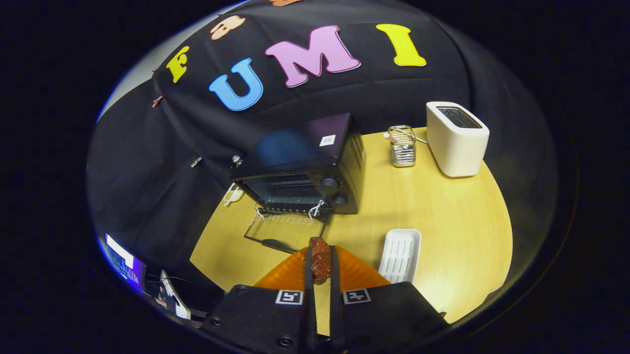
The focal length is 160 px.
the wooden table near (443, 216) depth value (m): 0.28
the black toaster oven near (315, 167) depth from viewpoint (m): 0.29
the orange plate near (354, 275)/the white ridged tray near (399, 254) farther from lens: white ridged tray
